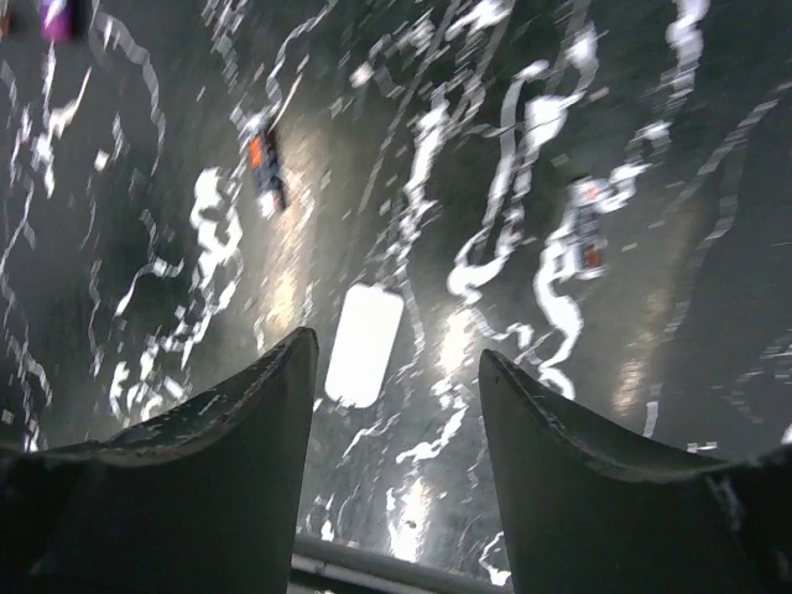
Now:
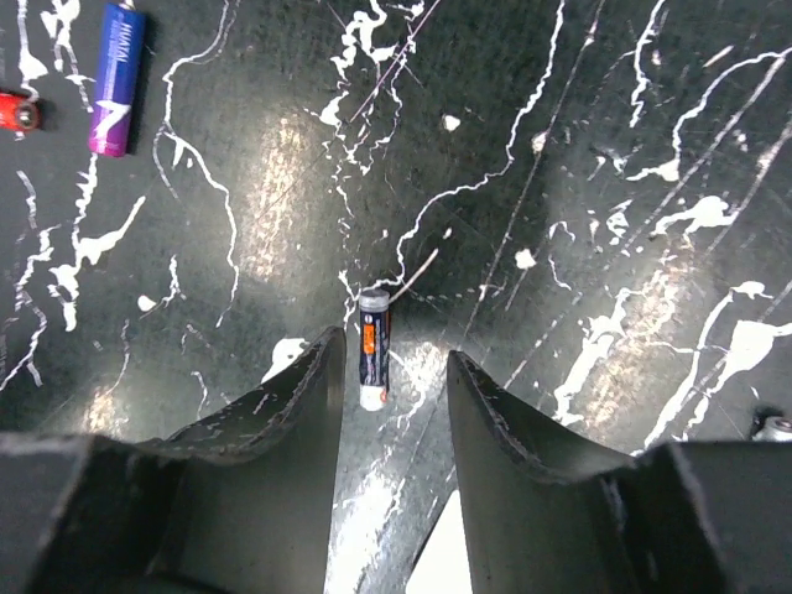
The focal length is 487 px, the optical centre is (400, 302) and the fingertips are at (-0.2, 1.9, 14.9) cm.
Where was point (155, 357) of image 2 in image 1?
[113, 203]
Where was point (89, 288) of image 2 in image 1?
[61, 152]
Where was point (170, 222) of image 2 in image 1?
[108, 91]
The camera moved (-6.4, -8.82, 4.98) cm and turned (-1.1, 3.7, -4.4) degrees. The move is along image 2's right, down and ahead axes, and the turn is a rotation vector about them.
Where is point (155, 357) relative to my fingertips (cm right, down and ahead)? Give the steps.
Match in image 1: (113, 203)
Lens distortion: small
Corrected for the turn = (113, 203) rotated by (1.1, -3.7, 4.4) degrees = (77, 165)
Disparity in y = 165 - 357 = -192 px
Pixels from centre = 165 - 302 = -137 px
Depth = (focal length * move down - pixels from centre * move ahead) / disparity = (487 * (-8.82) - (-137) * 4.98) / (-192) = (-4295.34 - (-682.26)) / (-192) = -3613.08 / (-192) = 18.8 cm
Right of the camera = (x - centre x) * depth / focal length = (155 - 400) * 18.8 / 487 = -9.5 cm
Down from the camera = (y - centre y) * depth / focal length = (357 - 302) * 18.8 / 487 = 2.1 cm
From the fingertips = (right, down, depth) - fingertips = (-9.5, 2.1, 18.8) - (-0.2, 1.9, 14.9) = (-9.3, 0.2, 3.9) cm
Would the fingertips close on that exact spot? no
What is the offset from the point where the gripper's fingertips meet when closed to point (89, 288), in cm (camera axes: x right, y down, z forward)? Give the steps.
Match in image 1: (61, 152)
Lens distortion: small
Corrected for the turn = (61, 152) rotated by (1.1, -3.7, 4.4) degrees = (23, 106)
Disparity in y = 106 - 288 = -182 px
Pixels from centre = 106 - 302 = -196 px
Depth = (focal length * move down - pixels from centre * move ahead) / disparity = (487 * (-8.82) - (-196) * 4.98) / (-182) = (-4295.34 - (-976.08)) / (-182) = -3319.26 / (-182) = 18.2 cm
Right of the camera: about -11.8 cm
Down from the camera: about -0.5 cm
From the fingertips = (right, down, depth) - fingertips = (-11.8, -0.5, 18.2) - (-0.2, 1.9, 14.9) = (-11.6, -2.4, 3.3) cm
Would the fingertips close on that exact spot? no
